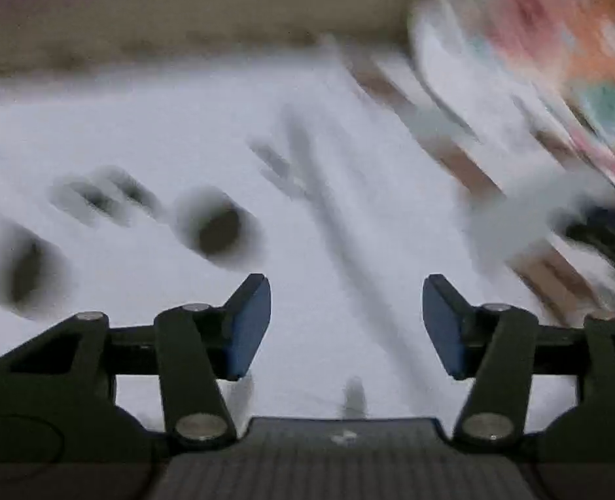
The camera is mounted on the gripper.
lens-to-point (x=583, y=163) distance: 0.497 m
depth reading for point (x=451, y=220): 0.360 m
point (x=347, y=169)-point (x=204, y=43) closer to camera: Point (x=347, y=169)
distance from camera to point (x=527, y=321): 0.092 m
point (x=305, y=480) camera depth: 0.056 m
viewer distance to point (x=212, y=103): 0.370 m
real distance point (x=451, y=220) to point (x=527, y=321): 0.278 m
